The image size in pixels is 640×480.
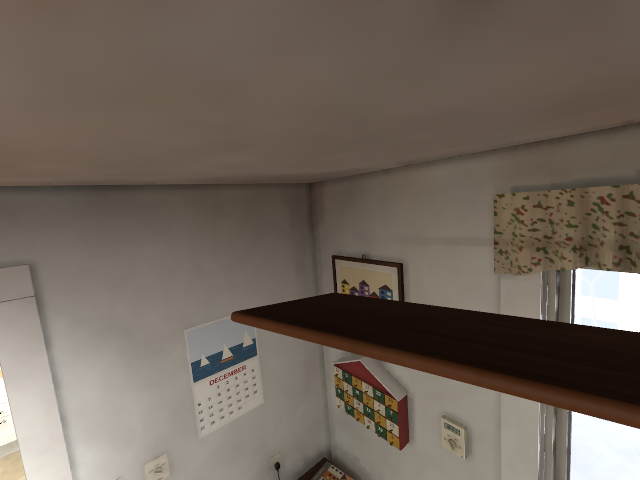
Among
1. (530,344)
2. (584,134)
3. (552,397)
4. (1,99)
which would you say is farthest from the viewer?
(584,134)

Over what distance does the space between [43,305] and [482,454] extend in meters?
1.730

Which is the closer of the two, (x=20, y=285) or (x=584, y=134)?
(x=584, y=134)

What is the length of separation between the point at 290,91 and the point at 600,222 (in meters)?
0.868

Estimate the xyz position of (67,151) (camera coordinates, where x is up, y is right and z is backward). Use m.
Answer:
(0.173, -0.493, -0.553)

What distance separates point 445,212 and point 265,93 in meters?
0.939

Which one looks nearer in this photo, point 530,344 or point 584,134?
point 530,344

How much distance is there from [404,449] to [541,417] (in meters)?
0.737

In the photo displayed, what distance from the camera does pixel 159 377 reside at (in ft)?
4.035

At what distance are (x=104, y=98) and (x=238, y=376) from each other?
4.718ft

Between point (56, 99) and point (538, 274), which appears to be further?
point (538, 274)

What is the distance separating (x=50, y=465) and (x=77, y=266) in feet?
2.314

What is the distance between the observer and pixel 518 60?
316 millimetres

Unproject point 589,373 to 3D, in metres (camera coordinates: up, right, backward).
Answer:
(-0.042, 0.084, -0.089)

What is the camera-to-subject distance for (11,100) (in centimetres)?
31.7

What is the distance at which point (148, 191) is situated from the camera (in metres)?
1.175

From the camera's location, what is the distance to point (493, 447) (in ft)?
3.563

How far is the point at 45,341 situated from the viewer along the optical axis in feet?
3.258

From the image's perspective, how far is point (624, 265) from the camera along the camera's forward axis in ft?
2.372

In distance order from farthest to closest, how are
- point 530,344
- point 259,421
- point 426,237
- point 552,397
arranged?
point 259,421, point 426,237, point 530,344, point 552,397

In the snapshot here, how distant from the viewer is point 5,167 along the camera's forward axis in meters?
0.650

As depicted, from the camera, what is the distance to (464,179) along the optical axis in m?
1.034

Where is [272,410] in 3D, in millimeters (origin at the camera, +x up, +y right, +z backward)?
(-970, -270, -1610)
